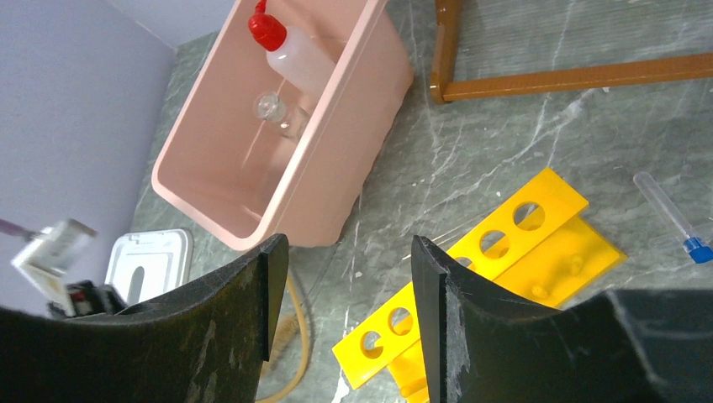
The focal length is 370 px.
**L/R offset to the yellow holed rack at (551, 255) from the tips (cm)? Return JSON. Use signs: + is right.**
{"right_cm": 17.0}

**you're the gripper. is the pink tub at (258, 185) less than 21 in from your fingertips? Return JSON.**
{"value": true}

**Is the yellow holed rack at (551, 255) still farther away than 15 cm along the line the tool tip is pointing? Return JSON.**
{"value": false}

